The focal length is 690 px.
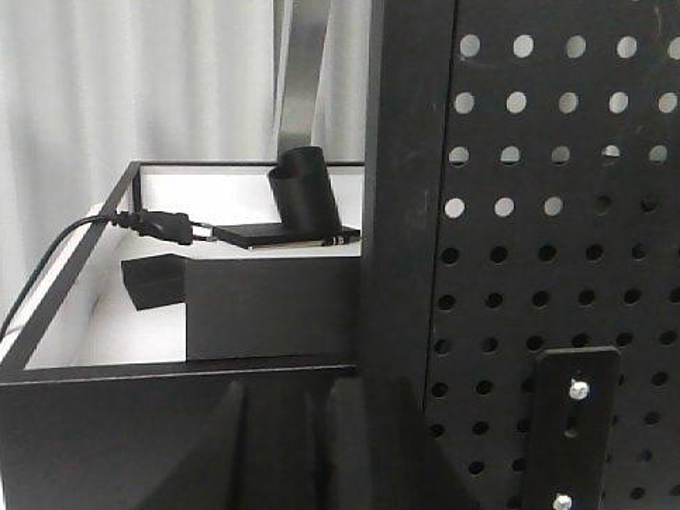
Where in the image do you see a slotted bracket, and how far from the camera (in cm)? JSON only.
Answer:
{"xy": [568, 458], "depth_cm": 25.0}

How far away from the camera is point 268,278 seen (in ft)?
0.904

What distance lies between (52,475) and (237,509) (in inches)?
8.44

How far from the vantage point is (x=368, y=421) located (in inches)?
3.79

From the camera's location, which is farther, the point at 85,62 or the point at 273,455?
the point at 85,62

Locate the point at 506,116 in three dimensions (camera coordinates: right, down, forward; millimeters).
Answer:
(49, -41, 210)

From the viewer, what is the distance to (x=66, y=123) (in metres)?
0.915

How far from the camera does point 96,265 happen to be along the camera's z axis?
421 millimetres

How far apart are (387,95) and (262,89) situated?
73.7 cm

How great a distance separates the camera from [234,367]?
26.0 centimetres

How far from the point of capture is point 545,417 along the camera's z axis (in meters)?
0.243

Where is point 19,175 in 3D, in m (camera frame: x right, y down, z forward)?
(-0.413, -0.102, 0.885)

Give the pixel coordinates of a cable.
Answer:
(61, 237)

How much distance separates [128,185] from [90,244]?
150 mm

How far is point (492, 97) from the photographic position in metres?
0.207

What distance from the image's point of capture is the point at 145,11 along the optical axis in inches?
34.29

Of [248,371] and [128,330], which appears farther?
[128,330]

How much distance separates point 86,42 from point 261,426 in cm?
89.5

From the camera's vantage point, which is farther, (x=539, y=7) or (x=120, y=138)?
(x=120, y=138)
